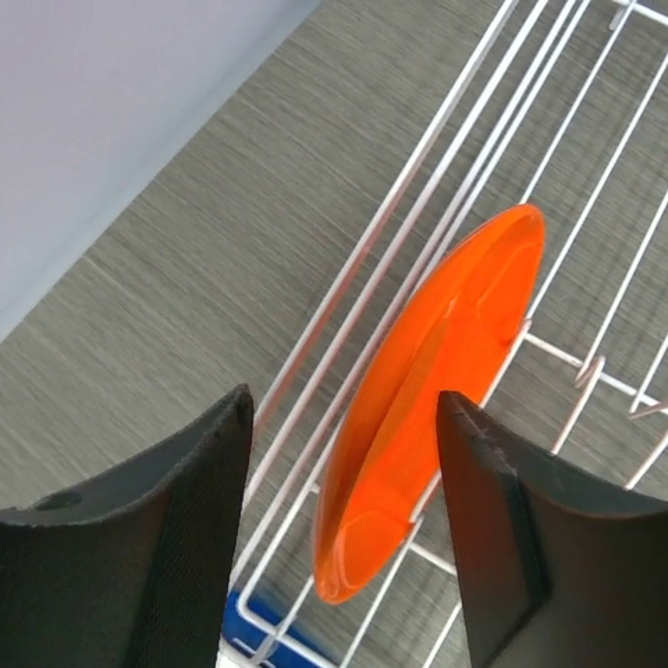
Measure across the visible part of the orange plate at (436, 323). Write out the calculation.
Physical span ~ 12.1 cm
Edge pixels: (315, 582), (524, 205)
Span in pixels = sqrt((524 - 315)**2 + (582 - 205)**2) = 431 px
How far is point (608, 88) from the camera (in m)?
0.295
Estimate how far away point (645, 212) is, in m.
0.282
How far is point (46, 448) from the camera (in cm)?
27.1
